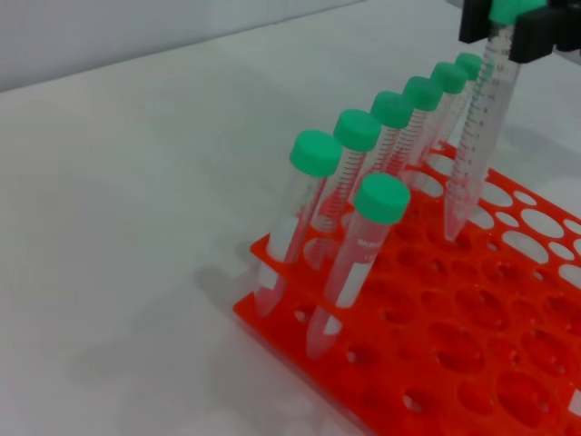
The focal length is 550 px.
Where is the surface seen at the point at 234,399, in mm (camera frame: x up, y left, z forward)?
(-84, 23, 261)

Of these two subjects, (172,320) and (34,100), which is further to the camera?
(34,100)

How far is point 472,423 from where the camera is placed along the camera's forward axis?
230 millimetres

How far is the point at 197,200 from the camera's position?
0.362 m

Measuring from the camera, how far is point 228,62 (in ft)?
1.715

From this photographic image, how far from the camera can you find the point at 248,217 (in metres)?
0.362

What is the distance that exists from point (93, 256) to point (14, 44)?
0.193 metres

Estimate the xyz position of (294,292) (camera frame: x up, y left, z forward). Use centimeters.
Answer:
(-3.8, -0.6, 29.6)

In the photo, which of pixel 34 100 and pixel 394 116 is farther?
pixel 34 100

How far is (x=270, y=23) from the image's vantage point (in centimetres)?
62.7

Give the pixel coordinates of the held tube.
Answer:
[473, 136]

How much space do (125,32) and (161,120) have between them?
0.343 feet

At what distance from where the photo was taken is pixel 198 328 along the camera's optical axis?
11.26 inches

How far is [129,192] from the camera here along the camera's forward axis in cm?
35.1

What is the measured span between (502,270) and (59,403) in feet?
0.800

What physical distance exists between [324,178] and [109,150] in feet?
0.652

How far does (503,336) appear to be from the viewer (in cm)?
26.5

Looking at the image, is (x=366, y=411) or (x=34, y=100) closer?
(x=366, y=411)

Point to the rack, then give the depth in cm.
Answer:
(471,362), 25.6 cm
